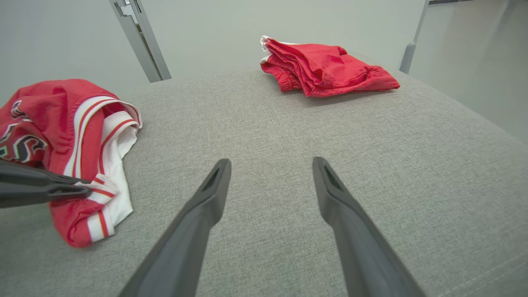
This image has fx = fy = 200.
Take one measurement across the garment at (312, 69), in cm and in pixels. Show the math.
Real size ≈ 21.1 cm
Endpoints: (260, 62), (397, 81)
Apparent size = √((397 - 260)² + (81 - 62)²) = 138 px
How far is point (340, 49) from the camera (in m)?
0.363
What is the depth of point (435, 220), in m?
0.166
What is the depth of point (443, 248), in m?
0.152
